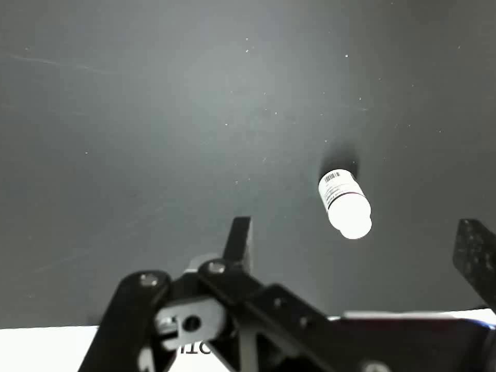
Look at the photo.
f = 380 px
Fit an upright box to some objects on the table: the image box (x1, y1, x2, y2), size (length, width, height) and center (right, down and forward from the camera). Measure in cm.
white bottle: [318, 169, 372, 239]; [5.3, 5.1, 10.2]; [12.9, 1.7, 51.0] cm

